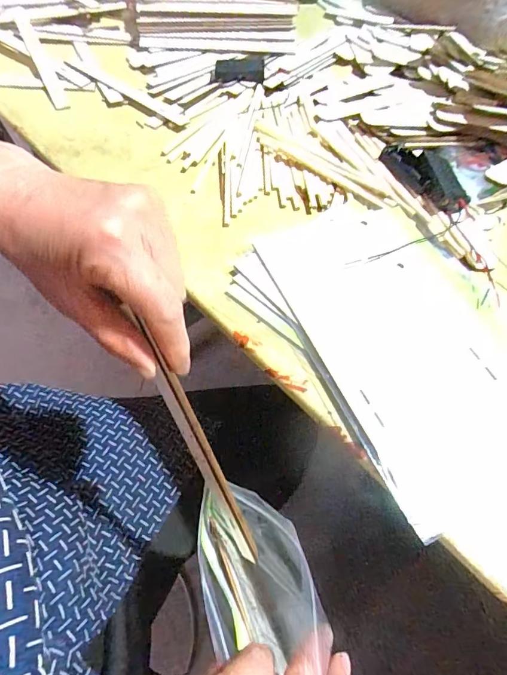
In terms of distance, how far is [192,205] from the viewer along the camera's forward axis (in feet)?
1.23

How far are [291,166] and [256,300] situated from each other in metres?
0.17

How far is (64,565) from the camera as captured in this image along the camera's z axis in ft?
0.97

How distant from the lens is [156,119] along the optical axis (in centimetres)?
44.3

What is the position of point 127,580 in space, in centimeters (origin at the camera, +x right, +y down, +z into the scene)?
(-10.3, 19.9, 34.0)

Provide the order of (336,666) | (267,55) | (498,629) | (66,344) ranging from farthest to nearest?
(66,344) > (498,629) > (267,55) > (336,666)

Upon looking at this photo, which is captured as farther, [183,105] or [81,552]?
[183,105]

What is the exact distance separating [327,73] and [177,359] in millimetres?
480

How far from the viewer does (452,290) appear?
32.2cm

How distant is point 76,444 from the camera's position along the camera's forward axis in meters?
0.40

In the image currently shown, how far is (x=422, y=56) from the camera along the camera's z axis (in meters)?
0.55

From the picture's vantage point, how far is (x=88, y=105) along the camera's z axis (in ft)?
1.48

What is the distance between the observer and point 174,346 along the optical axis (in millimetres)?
218

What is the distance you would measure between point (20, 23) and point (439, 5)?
569 millimetres

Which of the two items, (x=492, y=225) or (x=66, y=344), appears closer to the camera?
(x=492, y=225)

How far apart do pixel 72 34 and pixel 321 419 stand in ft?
1.88

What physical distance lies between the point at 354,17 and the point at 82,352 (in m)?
0.91

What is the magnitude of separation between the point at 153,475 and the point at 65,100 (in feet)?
1.36

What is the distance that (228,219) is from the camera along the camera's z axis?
1.186ft

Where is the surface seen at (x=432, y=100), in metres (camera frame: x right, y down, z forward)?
(0.202, -0.267, 0.468)

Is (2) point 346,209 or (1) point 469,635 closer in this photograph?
(2) point 346,209

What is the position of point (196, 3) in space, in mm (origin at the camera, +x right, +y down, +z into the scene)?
(-71, -413, 514)

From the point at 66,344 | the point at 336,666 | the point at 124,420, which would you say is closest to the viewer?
the point at 336,666
